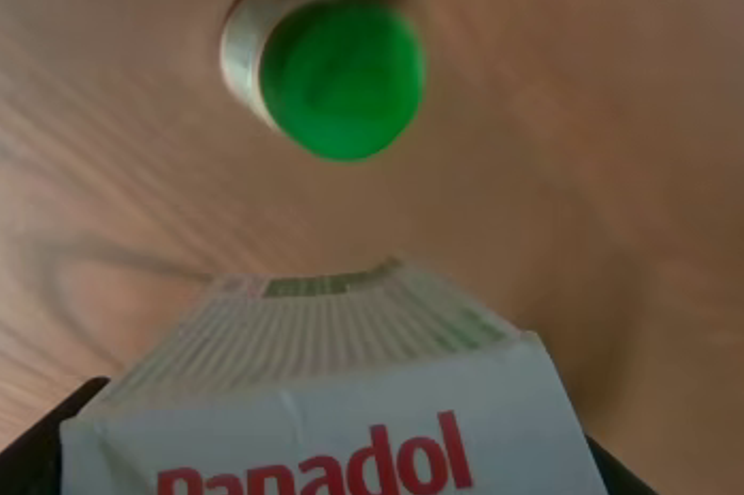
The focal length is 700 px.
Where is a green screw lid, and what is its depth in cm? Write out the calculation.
Position in the image: (342, 65)
Endpoints: (274, 29), (411, 121)
Size in the image = √((411 − 274)² + (121 − 29)²) = 165 px
Actual size ≈ 6.9 cm
Depth = focal length × actual size ÷ size in the image = 700 × 6.9 ÷ 165 = 29.3 cm
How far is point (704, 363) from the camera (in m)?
0.65
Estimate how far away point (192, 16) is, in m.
0.33
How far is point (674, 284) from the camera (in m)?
0.58
